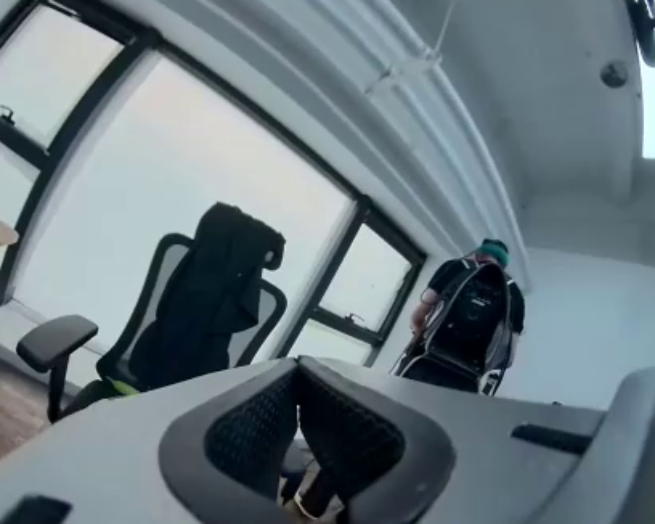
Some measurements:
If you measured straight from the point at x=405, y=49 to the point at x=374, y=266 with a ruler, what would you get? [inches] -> 58.4
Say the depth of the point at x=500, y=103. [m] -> 1.338
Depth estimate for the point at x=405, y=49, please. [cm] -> 74.6
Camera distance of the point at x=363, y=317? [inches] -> 79.2
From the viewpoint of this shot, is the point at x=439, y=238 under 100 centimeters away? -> no
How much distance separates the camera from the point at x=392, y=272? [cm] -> 209.3
